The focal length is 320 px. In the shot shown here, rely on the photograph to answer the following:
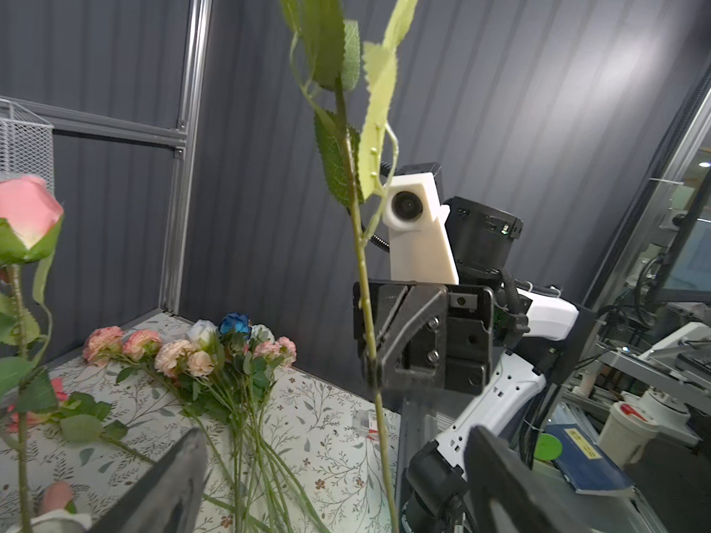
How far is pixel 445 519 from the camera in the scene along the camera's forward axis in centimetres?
46.8

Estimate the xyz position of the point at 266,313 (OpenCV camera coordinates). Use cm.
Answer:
(-25.3, 12.4, 88.2)

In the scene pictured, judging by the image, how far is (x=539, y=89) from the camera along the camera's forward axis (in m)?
0.635

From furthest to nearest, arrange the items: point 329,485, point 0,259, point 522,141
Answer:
point 522,141, point 329,485, point 0,259

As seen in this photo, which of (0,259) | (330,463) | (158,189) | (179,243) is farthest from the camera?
(179,243)

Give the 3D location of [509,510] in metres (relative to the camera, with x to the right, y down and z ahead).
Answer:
(0.034, 0.051, 0.074)

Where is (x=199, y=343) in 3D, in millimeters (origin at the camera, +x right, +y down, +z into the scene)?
(-330, 151, 649)

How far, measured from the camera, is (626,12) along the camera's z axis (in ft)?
1.920

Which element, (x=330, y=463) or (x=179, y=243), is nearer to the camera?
(x=330, y=463)

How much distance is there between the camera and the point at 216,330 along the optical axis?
0.681 meters

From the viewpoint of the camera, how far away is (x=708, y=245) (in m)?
0.558

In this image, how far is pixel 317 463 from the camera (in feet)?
1.988

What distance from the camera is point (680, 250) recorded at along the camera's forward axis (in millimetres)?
509

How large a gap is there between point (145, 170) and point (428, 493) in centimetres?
83.8

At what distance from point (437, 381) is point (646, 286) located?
1.626ft

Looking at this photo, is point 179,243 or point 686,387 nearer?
point 686,387

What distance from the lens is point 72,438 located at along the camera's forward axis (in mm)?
482

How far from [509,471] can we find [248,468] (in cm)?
60.1

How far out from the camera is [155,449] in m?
0.528

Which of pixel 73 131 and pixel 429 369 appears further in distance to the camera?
pixel 73 131

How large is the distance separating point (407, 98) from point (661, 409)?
121.4 centimetres

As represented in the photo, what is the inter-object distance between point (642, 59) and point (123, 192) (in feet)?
3.473

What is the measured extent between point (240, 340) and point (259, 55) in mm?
609
